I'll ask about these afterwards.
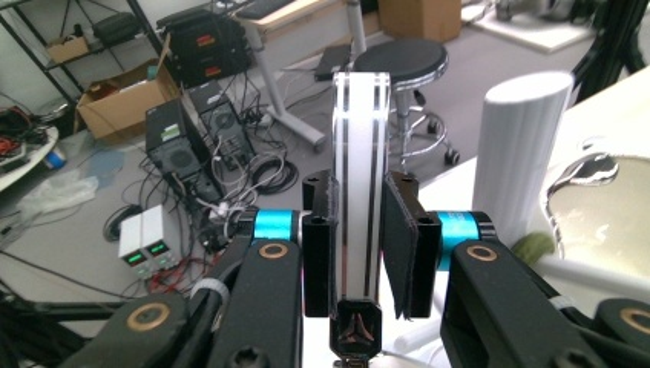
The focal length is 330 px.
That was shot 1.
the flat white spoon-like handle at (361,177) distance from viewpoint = 0.09 metres
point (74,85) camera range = 2.48 metres
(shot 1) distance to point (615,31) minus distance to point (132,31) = -1.25 metres
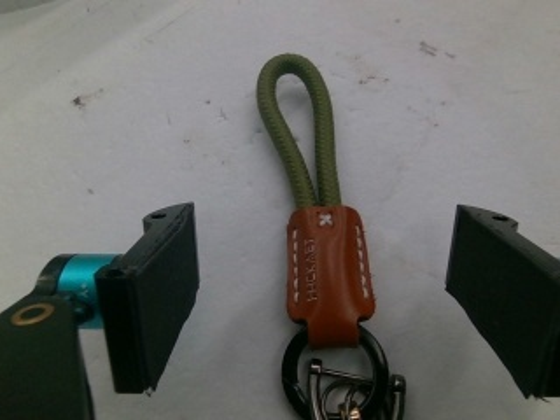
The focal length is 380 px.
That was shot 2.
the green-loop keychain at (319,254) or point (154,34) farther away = point (154,34)
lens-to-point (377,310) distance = 0.11 metres
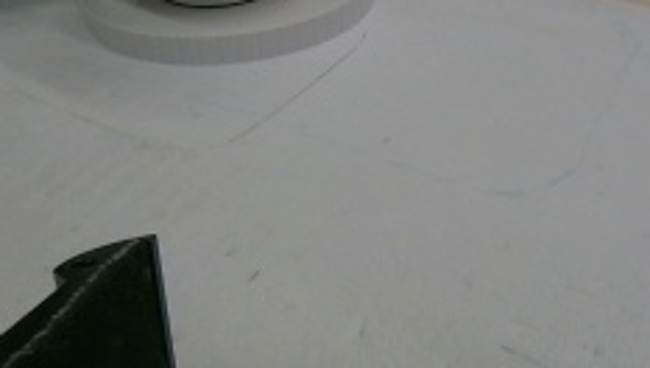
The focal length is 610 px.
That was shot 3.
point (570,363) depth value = 0.16 metres
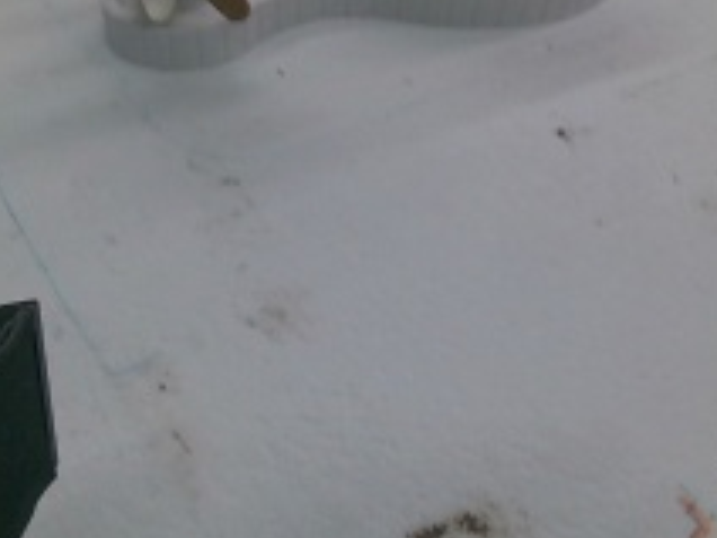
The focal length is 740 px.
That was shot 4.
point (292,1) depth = 0.29 metres
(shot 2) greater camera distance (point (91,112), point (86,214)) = point (91,112)
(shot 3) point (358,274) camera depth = 0.20 metres
